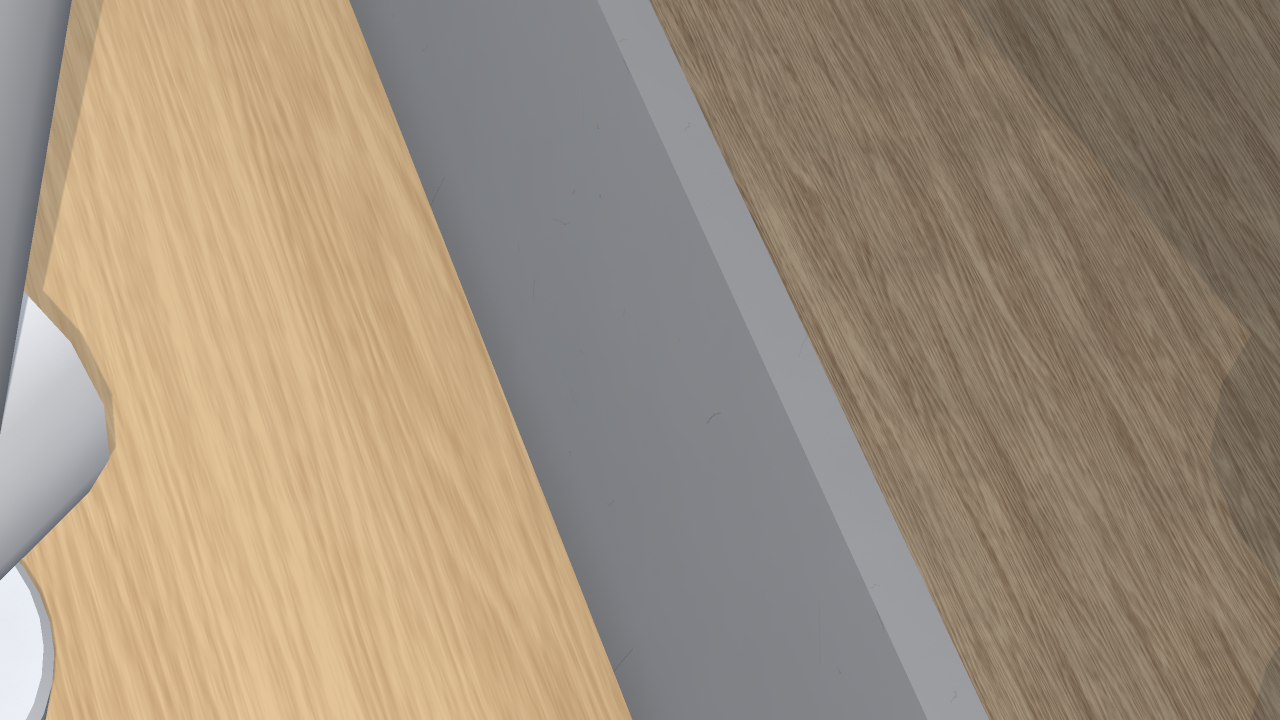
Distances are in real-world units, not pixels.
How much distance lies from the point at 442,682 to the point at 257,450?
0.122 meters

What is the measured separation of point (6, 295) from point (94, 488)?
28.8cm

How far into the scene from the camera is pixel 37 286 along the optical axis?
111.1cm

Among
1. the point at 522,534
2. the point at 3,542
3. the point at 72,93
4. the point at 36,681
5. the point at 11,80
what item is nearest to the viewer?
the point at 11,80

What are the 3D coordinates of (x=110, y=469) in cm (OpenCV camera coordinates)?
(-20.2, 4.2, 106.5)

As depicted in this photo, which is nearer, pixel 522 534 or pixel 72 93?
pixel 522 534

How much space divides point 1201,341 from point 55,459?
1449mm

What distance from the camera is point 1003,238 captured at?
2.197 metres

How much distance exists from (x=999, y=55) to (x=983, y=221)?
19.6cm

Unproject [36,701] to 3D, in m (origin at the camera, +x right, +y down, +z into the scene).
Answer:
(-0.207, 0.117, 0.956)

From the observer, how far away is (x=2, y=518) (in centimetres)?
86.0

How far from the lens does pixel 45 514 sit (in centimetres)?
88.2

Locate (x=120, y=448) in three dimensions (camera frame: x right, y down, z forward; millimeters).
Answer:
(-200, 34, 1073)

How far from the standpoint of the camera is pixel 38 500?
87.5 cm

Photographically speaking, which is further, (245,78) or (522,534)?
(245,78)

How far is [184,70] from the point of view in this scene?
120.4 centimetres

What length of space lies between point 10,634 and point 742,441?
0.866ft

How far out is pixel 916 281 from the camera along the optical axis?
214.3cm

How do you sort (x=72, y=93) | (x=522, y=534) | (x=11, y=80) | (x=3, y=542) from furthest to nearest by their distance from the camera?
(x=72, y=93) > (x=522, y=534) > (x=3, y=542) > (x=11, y=80)

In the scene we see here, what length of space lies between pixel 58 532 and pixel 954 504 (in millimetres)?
1069

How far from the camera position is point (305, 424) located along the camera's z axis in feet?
3.618

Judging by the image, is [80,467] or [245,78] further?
[245,78]

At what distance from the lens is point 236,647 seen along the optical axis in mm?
1031
